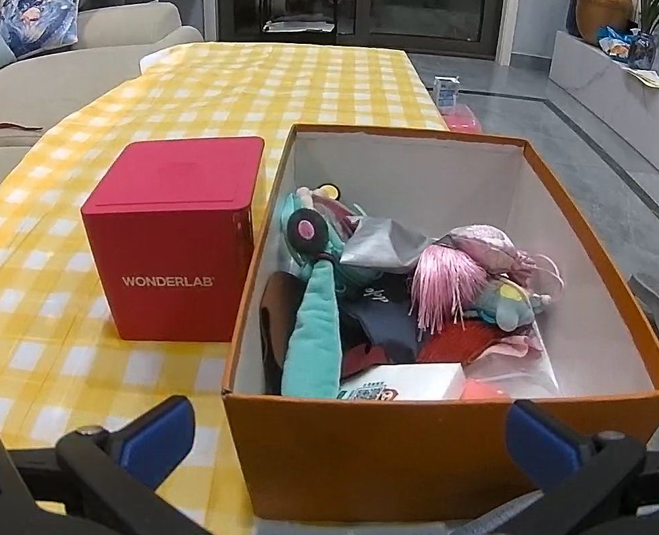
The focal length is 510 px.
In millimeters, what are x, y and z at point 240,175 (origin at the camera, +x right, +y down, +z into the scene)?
(-60, -62, 333)

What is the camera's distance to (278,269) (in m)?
0.321

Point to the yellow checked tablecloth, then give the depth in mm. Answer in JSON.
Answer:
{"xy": [43, 342], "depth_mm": 358}

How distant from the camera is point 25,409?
0.305m

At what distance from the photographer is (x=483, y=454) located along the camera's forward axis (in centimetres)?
21.1

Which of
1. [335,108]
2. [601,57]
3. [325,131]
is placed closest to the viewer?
[325,131]

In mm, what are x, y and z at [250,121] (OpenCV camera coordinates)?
(-116, -214, 715)

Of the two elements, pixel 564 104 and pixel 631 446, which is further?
pixel 564 104

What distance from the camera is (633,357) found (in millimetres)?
232

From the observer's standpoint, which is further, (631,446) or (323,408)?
(323,408)

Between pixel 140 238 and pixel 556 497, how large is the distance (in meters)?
0.294

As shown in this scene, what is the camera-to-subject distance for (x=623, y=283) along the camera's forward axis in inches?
9.80

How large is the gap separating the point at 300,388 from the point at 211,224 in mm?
118

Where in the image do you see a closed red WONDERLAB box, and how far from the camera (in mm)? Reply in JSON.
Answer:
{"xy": [178, 261], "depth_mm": 322}

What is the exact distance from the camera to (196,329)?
1.174 feet

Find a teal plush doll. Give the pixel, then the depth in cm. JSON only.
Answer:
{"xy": [313, 315], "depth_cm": 29.6}

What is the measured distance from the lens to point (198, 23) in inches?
99.84

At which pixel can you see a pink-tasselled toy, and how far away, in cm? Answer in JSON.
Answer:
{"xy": [445, 288], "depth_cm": 33.7}

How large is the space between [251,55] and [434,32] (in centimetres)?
217.1

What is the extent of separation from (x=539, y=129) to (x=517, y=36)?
1137 mm

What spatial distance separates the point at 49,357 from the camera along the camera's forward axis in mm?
346

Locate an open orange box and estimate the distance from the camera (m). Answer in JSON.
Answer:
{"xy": [448, 436], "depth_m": 0.203}
